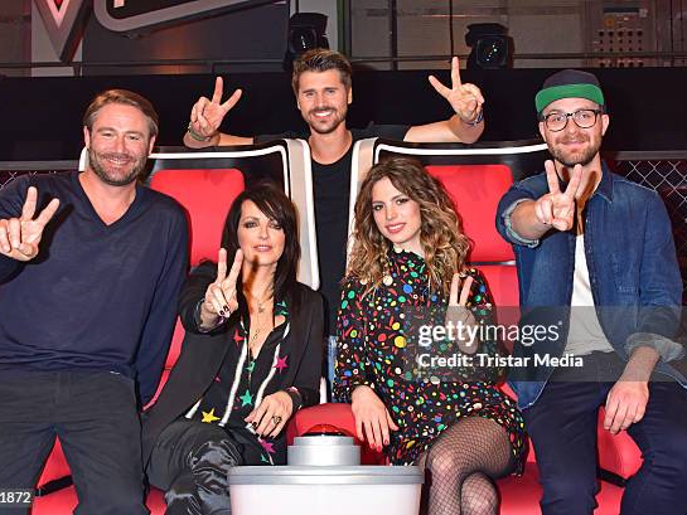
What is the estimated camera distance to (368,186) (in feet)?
8.27

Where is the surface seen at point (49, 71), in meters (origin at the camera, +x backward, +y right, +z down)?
(-8.62, -2.47, -1.57)

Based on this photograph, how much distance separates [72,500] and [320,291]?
0.90 metres

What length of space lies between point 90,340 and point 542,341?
1042mm

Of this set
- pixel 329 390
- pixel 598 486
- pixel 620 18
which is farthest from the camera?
pixel 620 18

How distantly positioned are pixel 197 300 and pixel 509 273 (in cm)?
82

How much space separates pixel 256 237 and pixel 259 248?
0.03 metres

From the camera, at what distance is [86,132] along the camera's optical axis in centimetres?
251

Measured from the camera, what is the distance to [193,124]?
299cm

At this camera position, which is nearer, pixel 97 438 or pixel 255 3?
pixel 97 438

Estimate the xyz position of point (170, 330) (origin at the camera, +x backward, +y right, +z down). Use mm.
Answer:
(-2463, -415, 176)

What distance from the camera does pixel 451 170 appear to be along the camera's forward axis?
2.69 metres

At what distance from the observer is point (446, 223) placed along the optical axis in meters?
2.47

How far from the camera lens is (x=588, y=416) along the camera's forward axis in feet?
7.35

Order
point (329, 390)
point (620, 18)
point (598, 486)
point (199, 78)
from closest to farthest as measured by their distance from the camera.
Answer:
point (598, 486) → point (329, 390) → point (199, 78) → point (620, 18)

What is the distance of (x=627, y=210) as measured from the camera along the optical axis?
8.13 ft

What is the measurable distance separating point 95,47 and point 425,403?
7377mm

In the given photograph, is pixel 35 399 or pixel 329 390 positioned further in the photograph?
pixel 329 390

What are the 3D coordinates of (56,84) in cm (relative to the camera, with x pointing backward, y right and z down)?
(-695, -195, -117)

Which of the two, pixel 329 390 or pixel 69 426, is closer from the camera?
pixel 69 426

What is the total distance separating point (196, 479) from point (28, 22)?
309 inches

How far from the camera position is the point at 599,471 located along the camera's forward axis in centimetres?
224

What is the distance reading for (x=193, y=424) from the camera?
2.23 metres
